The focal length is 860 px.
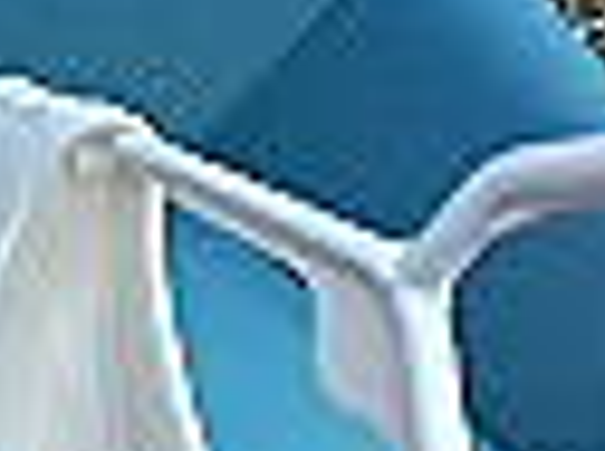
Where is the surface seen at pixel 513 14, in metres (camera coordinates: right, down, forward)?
(0.176, -0.176, 0.756)

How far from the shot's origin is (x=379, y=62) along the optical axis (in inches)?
29.53

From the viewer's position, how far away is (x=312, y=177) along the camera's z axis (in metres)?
0.815

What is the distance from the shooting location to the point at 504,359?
3.021 feet

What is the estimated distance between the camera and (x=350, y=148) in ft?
2.611

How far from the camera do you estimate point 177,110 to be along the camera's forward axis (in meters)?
0.656

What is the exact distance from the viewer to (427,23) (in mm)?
736

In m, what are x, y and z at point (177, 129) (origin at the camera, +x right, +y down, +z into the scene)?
(-0.100, -0.076, 0.688)

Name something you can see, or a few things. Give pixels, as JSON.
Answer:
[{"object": "hanger", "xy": [408, 311]}]

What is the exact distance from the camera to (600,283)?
34.06 inches

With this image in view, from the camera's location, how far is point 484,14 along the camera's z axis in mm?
744
